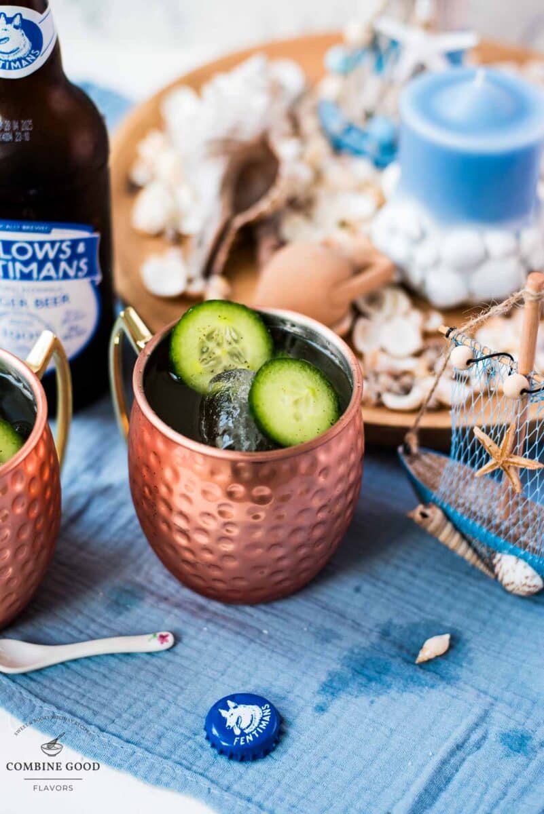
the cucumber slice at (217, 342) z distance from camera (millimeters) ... 644
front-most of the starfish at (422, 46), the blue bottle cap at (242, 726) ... blue bottle cap
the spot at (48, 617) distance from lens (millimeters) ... 665
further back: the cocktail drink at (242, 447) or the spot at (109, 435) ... spot at (109, 435)
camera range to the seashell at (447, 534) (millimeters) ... 696
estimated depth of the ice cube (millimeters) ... 623
